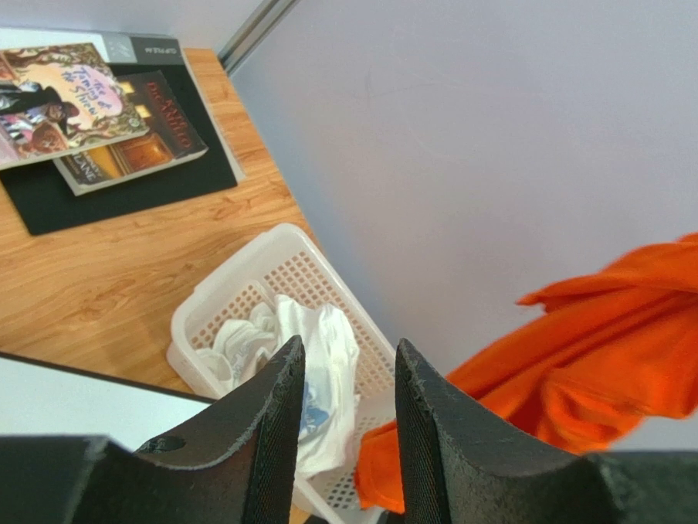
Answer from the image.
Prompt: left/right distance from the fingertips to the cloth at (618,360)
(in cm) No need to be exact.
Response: 19 cm to the right.

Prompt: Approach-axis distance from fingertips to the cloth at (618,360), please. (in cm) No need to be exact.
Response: About 10 cm.

